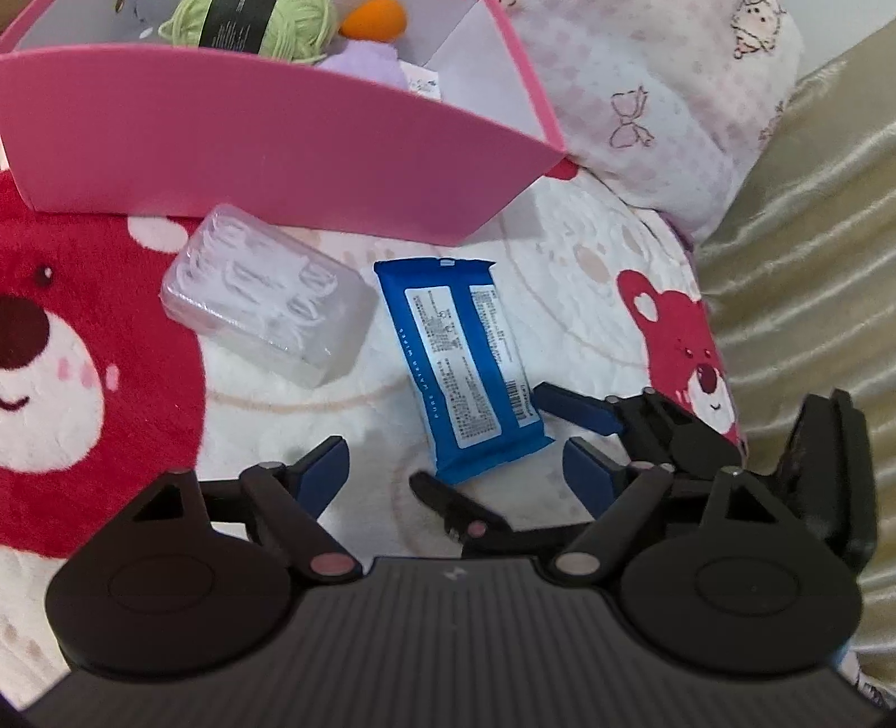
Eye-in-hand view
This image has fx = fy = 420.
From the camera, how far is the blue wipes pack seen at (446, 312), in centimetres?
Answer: ~23.7 centimetres
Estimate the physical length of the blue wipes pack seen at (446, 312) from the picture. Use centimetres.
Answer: ~12.6 centimetres
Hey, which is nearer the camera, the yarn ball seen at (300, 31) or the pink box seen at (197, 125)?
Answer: The pink box
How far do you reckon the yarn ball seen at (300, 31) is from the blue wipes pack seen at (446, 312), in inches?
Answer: ~8.3 inches
